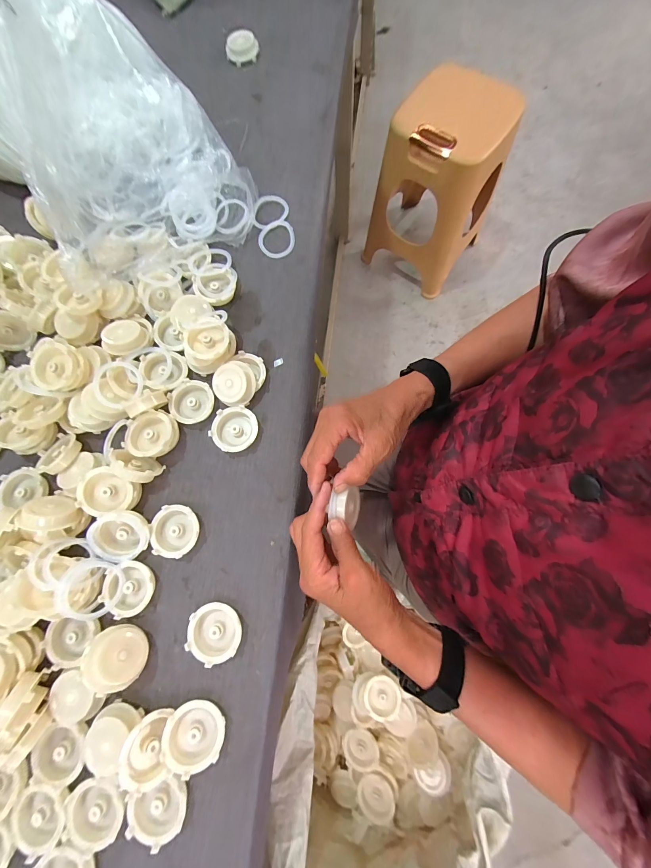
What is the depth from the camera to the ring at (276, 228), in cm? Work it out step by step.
Opposite edges: (276, 220), (276, 259)
Real size parallel to the image plane ≈ 6.0 cm
Size in pixels = 259 - 220 = 39 px
Focal length ≈ 320 px
Distance = focal length * real size / size in pixels = 320 * 6.0 / 39 = 49.2 cm
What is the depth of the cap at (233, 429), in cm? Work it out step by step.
Opposite edges: (208, 432), (258, 432)
Real size parallel to the image plane ≈ 6.4 cm
Size in pixels = 258 - 208 = 50 px
Distance = focal length * real size / size in pixels = 320 * 6.4 / 50 = 41.0 cm
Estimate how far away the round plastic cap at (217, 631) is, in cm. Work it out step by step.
Opposite edges: (211, 602), (210, 667)
Real size parallel to the image plane ≈ 7.2 cm
Size in pixels = sqrt((211 - 210)^2 + (667 - 602)^2) = 65 px
Distance = focal length * real size / size in pixels = 320 * 7.2 / 65 = 35.4 cm
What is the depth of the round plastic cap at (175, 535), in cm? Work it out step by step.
Opposite edges: (175, 504), (175, 559)
Real size parallel to the image plane ≈ 6.6 cm
Size in pixels = 559 - 504 = 55 px
Distance = focal length * real size / size in pixels = 320 * 6.6 / 55 = 38.4 cm
